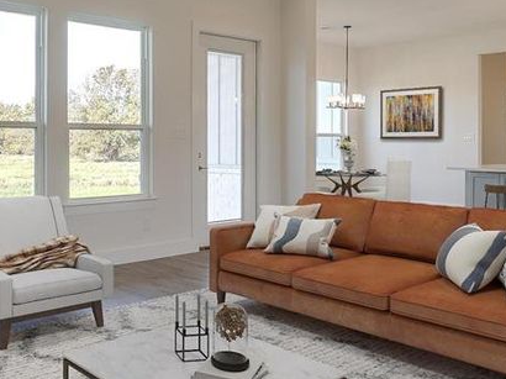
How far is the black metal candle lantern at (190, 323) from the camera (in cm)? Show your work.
Opposite edges: (193, 294), (193, 362)
Real span ~ 31.1 cm
Span in the image = 362 - 294 = 68 px
Focal length ~ 590 px
Distance from the camera = focal length * real span / span in the image = 590 * 31.1 / 68 = 269.8 cm
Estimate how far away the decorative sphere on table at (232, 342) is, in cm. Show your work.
Opposite edges: (232, 303), (229, 372)
Real span ~ 27.5 cm
Span in the image = sqrt((232 - 229)**2 + (372 - 303)**2) = 69 px
Distance from the camera = focal length * real span / span in the image = 590 * 27.5 / 69 = 235.1 cm
